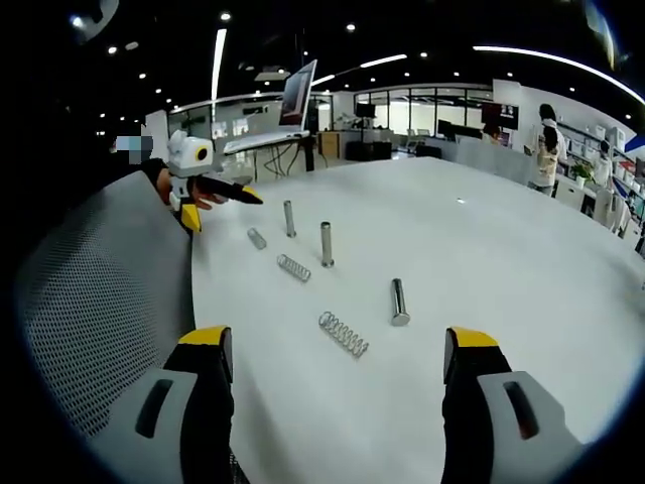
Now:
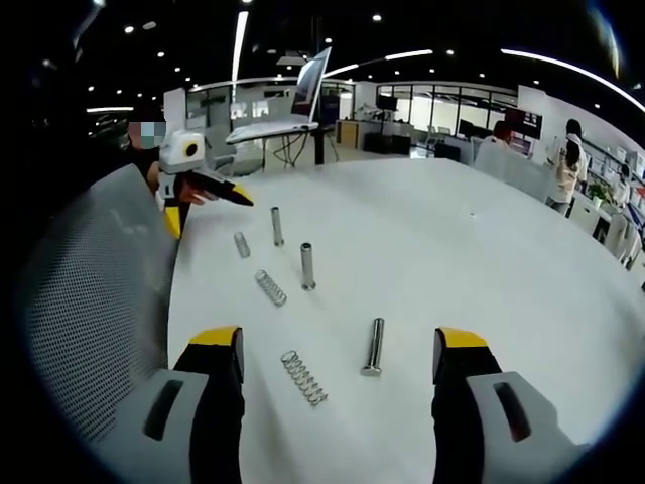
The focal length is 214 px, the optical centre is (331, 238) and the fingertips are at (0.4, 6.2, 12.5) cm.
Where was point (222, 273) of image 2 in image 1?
[241, 265]
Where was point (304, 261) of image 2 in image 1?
[324, 239]
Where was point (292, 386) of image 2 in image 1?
[331, 344]
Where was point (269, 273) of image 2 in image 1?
[290, 256]
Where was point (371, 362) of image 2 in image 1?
[399, 310]
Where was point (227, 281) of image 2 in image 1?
[248, 269]
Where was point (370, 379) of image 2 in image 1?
[399, 328]
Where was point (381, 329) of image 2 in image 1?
[400, 286]
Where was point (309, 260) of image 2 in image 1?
[328, 238]
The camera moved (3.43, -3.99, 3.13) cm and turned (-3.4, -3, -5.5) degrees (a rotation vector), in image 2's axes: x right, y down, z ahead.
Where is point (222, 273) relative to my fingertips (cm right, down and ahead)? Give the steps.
Match in image 1: (241, 265)
Lens distortion: too large to triangulate
Depth: about 26.1 cm
Right of the camera: about -14.8 cm
Down from the camera: about 4.8 cm
From the fingertips = (right, down, depth) - fingertips = (-14.8, 4.8, 26.1) - (0.4, 6.2, 12.5) = (-15.2, -1.4, 13.6) cm
Between the fingers? no
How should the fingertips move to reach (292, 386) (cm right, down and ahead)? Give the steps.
Match in image 1: (331, 344)
Lens distortion: too large to triangulate
Depth: about 14.6 cm
Right of the camera: about -3.2 cm
Down from the camera: about 12.4 cm
From the fingertips = (right, down, depth) - fingertips = (-3.2, 12.4, 14.6) - (0.4, 6.2, 12.5) = (-3.6, 6.2, 2.1) cm
Between the fingers? no
